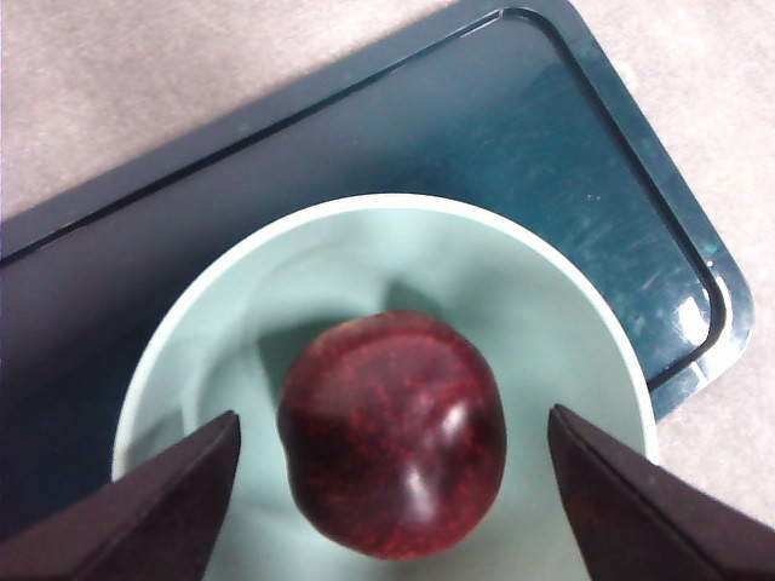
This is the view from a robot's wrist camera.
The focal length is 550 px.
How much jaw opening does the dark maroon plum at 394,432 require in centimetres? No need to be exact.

5 centimeters.

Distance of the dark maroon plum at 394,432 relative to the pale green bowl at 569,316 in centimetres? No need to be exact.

7 centimeters.

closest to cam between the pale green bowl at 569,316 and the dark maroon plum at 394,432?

The dark maroon plum.

